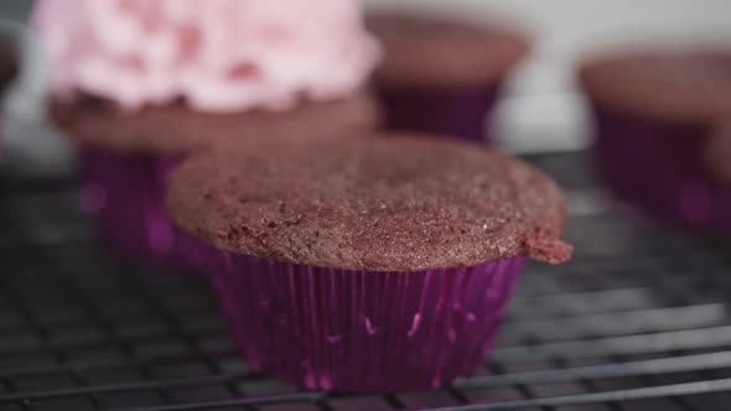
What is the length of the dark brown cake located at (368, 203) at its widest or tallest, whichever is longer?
Around 7.3 centimeters, longest side.
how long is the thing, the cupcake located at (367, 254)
I'd say 7.4 centimeters.
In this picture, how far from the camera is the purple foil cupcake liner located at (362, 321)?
Somewhere near 25.7 centimeters.
